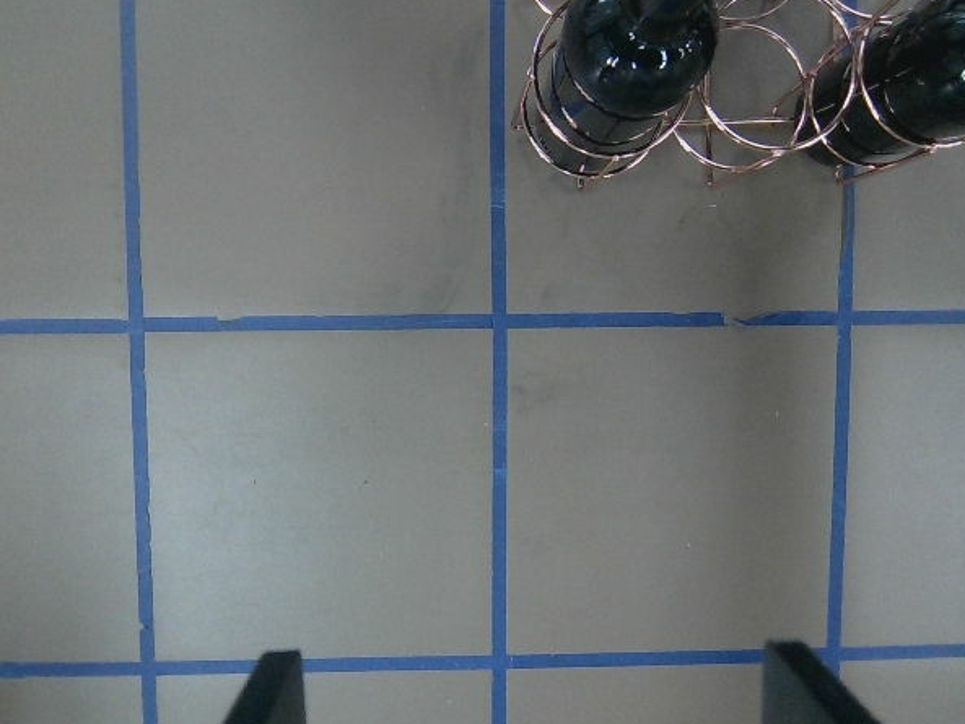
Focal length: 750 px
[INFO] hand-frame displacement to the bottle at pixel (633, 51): Right 5.9 cm; up 18.9 cm; forward 19.0 cm
